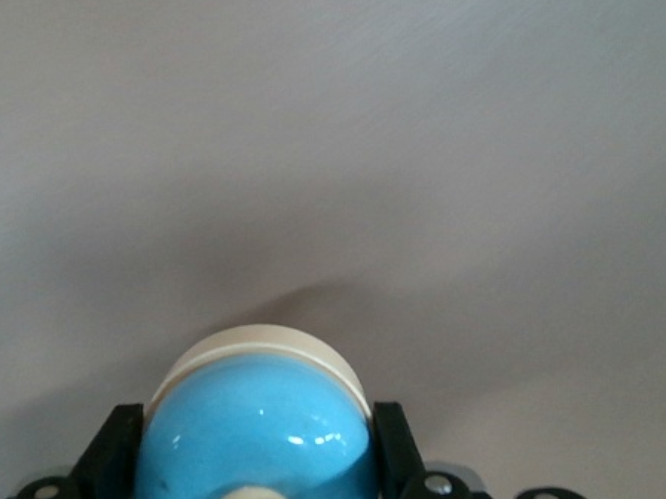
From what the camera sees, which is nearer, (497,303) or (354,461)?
(354,461)

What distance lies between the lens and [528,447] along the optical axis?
0.201m

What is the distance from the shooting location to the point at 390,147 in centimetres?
17.8

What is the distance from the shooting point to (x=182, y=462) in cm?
12.2

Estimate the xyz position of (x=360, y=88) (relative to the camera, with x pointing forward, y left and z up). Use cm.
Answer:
(17.4, -0.8, 4.9)

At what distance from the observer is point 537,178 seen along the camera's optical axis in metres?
0.183

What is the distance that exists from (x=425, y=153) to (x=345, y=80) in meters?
0.033

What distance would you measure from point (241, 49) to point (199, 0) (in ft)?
0.062

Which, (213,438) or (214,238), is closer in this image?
(213,438)

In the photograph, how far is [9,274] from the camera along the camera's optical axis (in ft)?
0.588

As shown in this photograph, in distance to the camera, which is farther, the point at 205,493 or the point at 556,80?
the point at 556,80

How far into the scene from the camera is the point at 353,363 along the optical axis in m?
0.192

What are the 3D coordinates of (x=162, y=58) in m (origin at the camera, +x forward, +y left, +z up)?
(0.169, 0.052, 0.058)

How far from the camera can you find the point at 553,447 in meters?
0.202

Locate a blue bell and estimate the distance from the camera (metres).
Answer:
[256, 455], 0.121 metres

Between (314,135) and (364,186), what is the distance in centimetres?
2.2

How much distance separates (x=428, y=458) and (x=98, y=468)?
11.6cm

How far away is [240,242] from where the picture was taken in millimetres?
182
